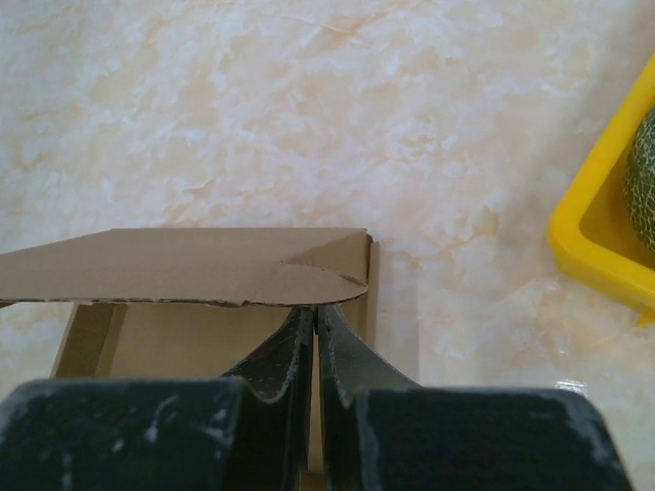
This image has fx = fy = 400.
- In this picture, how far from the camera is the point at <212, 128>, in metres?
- 0.337 m
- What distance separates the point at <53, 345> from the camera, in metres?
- 0.307 m
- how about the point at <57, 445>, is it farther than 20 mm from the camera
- yes
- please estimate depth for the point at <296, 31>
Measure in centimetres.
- 34.9 cm
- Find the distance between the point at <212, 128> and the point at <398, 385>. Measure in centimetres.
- 31.3 cm
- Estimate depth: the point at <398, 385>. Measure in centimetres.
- 7.2 cm
